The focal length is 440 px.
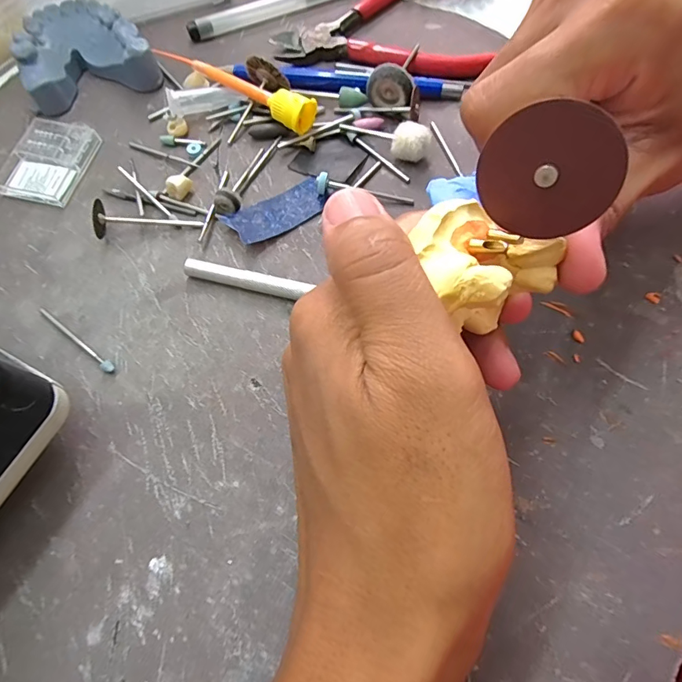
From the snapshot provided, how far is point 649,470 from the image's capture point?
6.58 inches

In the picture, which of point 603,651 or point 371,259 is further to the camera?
point 603,651

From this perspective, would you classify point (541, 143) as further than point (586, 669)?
No

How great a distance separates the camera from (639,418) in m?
0.175

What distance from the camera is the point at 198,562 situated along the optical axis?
6.10 inches

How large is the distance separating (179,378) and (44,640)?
0.095 meters

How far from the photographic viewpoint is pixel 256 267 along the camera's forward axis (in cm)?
20.1

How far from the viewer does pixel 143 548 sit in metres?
0.157

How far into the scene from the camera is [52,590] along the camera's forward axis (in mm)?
151

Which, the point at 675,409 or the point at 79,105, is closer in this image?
the point at 675,409

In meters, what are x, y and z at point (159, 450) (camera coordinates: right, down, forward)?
(-0.069, 0.042, 0.170)

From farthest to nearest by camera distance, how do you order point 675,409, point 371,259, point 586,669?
1. point 675,409
2. point 586,669
3. point 371,259

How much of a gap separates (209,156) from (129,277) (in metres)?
0.074

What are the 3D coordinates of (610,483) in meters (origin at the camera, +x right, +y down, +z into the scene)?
(0.101, 0.053, 0.166)

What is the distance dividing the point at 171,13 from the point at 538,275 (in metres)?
0.272

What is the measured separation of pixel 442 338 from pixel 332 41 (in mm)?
224

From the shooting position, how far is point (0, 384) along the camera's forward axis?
0.129 metres

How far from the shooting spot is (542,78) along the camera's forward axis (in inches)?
5.08

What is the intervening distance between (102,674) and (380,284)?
0.153m

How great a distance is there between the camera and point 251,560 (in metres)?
0.155

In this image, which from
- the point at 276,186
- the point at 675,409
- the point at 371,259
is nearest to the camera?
the point at 371,259

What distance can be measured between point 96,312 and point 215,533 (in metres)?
0.107

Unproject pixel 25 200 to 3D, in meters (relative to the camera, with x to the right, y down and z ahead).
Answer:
(-0.151, -0.067, 0.213)
